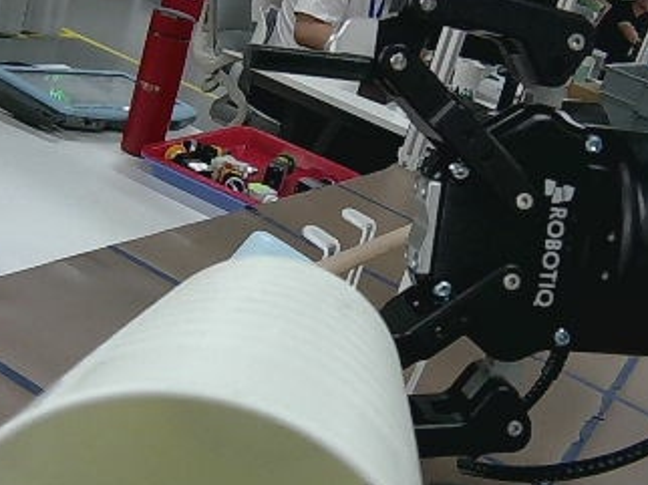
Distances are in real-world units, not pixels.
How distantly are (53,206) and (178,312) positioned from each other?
1035mm

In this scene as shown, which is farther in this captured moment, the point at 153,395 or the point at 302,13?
the point at 302,13

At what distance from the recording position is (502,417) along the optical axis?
0.302 m

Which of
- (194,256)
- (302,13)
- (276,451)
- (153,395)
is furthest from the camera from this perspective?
(302,13)

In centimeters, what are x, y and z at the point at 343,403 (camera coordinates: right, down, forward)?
(0.3, 2.6, 15.4)

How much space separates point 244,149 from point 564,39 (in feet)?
4.106

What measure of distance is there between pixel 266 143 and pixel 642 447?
3.931ft

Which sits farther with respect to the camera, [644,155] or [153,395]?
[644,155]

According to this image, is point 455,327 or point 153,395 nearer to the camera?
point 153,395

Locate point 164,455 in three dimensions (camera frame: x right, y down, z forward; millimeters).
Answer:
(-35, 47, 208)

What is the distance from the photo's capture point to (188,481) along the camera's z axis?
0.210 m

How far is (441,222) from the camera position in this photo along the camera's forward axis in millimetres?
281

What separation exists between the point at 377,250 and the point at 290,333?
1.595 ft

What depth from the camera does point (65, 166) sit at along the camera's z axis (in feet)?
4.264

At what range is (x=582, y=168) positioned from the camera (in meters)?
0.283

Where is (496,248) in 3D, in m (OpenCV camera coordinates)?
(0.053, 0.002, 0.284)

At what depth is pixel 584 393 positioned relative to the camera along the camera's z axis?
0.950m

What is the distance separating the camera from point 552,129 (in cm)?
28.1

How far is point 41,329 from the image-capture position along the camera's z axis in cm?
76.3

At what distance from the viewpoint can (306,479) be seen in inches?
8.46

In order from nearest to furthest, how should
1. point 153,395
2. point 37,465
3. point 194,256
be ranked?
point 153,395 < point 37,465 < point 194,256

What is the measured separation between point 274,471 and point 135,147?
4.045 ft

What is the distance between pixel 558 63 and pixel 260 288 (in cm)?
13.3
